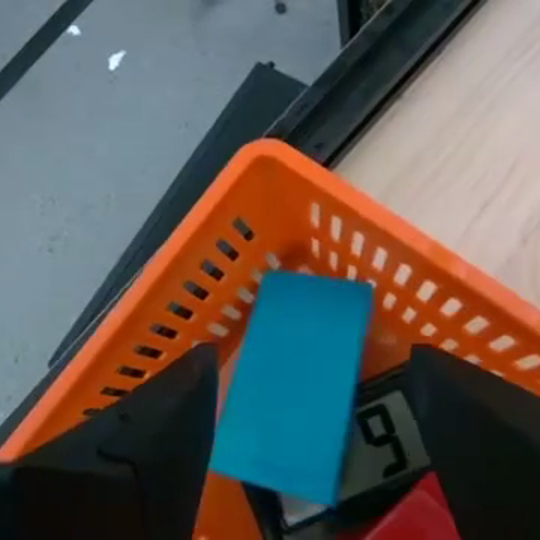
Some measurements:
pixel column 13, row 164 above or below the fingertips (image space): above
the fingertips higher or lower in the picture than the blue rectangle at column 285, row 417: higher
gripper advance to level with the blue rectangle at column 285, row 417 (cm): 1
